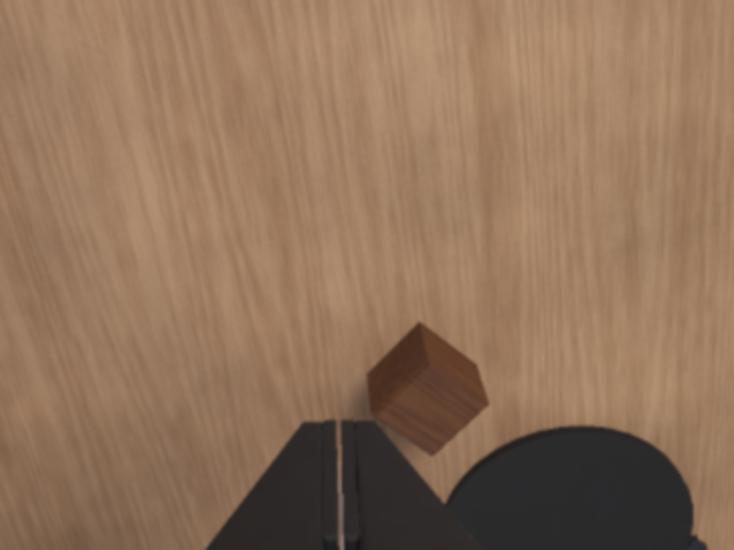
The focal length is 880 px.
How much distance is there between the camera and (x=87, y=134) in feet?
0.81

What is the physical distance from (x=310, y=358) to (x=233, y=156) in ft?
0.24

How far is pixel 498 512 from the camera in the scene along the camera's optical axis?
1.022 feet

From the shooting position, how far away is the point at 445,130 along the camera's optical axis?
0.831ft

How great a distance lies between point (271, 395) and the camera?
28.9cm

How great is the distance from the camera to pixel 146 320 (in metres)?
0.27

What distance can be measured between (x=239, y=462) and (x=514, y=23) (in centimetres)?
16.8

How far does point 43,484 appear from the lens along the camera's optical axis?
300 millimetres

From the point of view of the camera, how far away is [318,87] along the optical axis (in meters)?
0.25

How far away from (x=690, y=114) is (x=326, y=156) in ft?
0.34

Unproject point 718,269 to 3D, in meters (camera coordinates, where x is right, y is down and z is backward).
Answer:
(0.110, -0.002, -0.278)

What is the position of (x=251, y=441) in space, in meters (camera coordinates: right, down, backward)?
(-0.039, 0.057, -0.297)

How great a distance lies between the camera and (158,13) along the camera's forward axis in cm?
23.4

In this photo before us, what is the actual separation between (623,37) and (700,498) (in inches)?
6.73
